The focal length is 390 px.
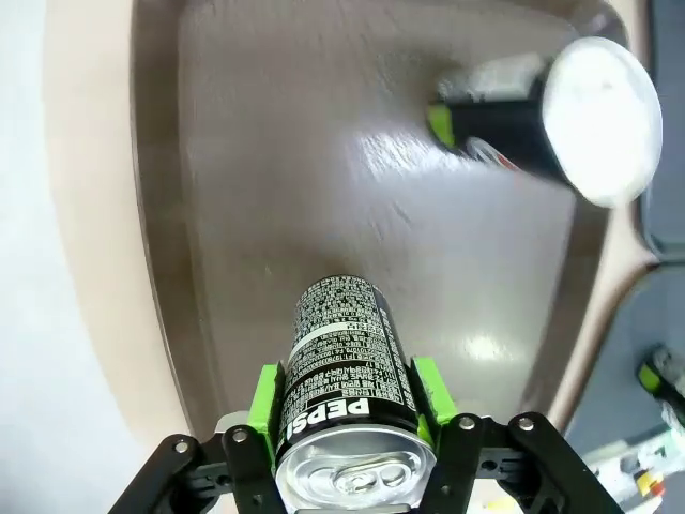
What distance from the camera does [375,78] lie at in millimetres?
188

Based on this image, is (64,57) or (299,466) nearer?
(299,466)

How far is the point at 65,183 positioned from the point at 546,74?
0.253 meters

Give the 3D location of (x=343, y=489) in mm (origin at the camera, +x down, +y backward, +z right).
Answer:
(60, -98, -2)

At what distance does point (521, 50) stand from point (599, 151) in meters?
0.133

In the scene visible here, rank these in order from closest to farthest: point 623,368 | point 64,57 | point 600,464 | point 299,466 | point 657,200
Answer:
point 299,466 < point 64,57 < point 657,200 < point 623,368 < point 600,464

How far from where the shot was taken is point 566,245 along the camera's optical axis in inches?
9.58

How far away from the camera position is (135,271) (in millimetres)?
221

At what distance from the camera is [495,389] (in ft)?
0.970

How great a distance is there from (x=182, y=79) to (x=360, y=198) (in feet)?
0.397

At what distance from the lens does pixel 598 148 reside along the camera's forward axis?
96mm

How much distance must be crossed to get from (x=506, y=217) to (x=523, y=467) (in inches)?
6.86

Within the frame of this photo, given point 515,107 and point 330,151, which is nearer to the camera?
point 515,107

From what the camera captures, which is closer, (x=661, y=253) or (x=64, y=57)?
(x=64, y=57)

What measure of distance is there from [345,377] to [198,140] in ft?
0.508

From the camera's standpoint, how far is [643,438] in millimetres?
386

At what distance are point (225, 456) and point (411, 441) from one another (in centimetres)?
5.0

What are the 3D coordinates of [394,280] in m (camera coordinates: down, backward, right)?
(0.002, -0.241, 0.028)

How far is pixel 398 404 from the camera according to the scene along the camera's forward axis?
10.4cm

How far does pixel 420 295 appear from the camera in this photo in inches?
9.77

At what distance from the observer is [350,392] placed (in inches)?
4.15

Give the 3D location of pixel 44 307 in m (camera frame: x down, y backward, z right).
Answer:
(0.023, -0.224, -0.228)

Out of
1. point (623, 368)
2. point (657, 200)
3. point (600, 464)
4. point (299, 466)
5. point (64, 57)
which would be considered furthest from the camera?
point (600, 464)
